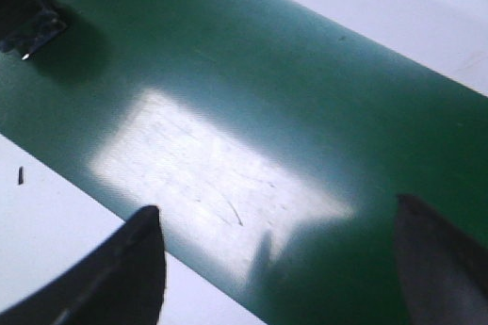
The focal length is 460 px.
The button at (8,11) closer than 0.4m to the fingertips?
Yes.

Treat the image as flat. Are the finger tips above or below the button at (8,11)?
Below.

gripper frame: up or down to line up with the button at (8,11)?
Up.

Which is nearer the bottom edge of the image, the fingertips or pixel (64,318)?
Pixel (64,318).

